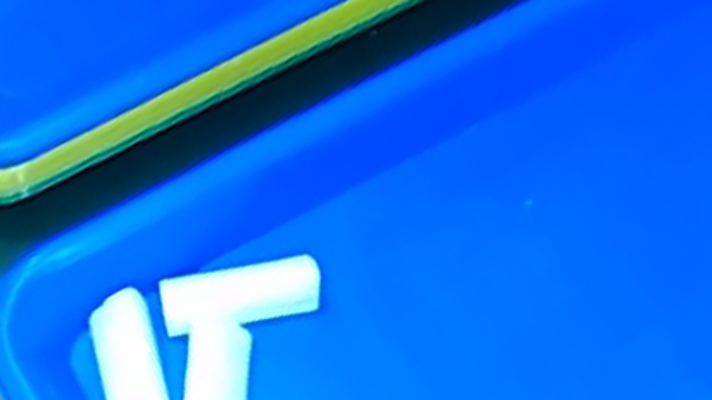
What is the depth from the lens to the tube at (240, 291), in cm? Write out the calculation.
Edge pixels: (162, 311), (321, 281)
Real size across the view ≈ 4.7 cm
Size in the image = √((321 − 162)² + (311 − 281)²) = 162 px
Focal length ≈ 1280 px
Depth = focal length × real size / size in the image = 1280 × 4.7 / 162 = 37.1 cm
